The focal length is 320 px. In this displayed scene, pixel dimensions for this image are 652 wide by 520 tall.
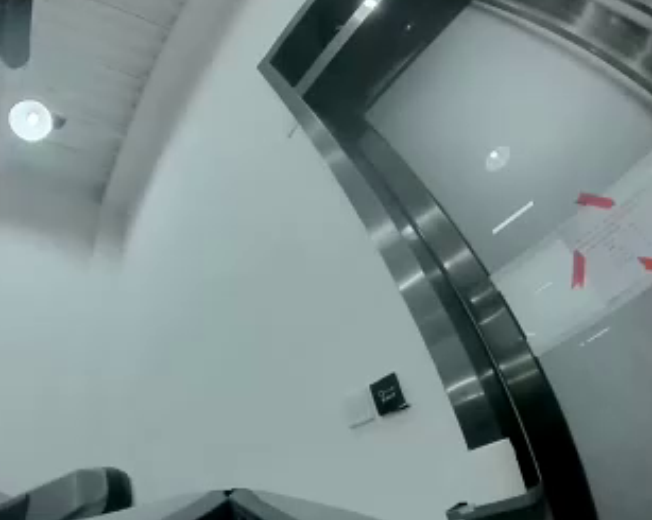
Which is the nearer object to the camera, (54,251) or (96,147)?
(54,251)

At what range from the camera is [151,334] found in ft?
7.277

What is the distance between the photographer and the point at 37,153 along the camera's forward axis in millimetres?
3888

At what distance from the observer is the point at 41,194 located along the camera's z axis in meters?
3.972

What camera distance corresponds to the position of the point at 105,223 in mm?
4455

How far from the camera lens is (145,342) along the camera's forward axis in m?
2.281

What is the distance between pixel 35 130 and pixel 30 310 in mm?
2906

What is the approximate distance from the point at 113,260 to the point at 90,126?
2.198 meters

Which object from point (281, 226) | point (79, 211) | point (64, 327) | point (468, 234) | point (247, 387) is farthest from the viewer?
point (79, 211)

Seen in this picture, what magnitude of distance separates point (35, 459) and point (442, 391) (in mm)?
3597

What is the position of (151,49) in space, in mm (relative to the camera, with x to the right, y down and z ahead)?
(-2226, -3143, 3933)

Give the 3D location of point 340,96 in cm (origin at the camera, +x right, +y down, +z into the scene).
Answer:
(9.4, -78.7, 156.7)

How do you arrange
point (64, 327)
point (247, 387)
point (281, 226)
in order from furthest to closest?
point (64, 327) > point (281, 226) > point (247, 387)

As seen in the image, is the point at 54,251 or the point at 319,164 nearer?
the point at 319,164

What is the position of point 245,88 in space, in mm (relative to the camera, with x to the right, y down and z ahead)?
(-541, -1317, 2335)

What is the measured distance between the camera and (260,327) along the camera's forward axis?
1.314m

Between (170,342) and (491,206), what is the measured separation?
191.7 cm

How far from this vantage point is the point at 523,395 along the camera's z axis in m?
0.744

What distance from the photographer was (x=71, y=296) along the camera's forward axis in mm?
3296

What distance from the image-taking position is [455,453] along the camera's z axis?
0.648 m

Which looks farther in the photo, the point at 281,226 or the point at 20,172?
the point at 20,172

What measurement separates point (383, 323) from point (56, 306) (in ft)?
13.447

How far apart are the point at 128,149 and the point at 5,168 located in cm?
229.9
